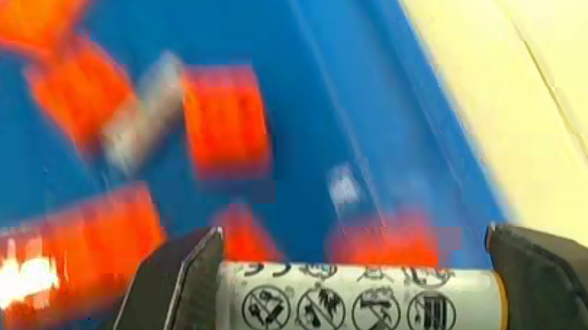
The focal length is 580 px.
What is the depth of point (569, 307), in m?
0.072
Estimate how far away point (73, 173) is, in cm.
21.0
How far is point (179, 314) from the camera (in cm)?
7.1
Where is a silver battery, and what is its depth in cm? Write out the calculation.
Pixel: (270, 304)
Endpoints: (218, 302), (505, 310)
Apparent size = √((505 - 218)² + (310 - 302)²) = 287 px
Real size ≈ 4.7 cm
Depth = focal length × real size / apparent size = 580 × 4.7 / 287 = 9.5 cm
